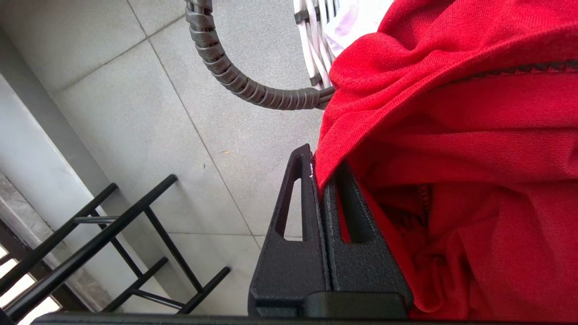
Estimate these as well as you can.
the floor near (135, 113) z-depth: 853 millimeters.
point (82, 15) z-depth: 730 millimeters.
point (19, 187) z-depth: 949 millimeters.
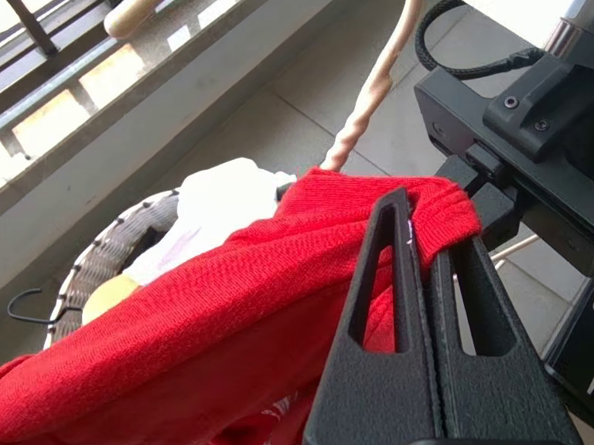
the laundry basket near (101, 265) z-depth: 716 millimeters.
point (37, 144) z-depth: 836 millimeters.
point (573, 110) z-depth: 190 millimeters.
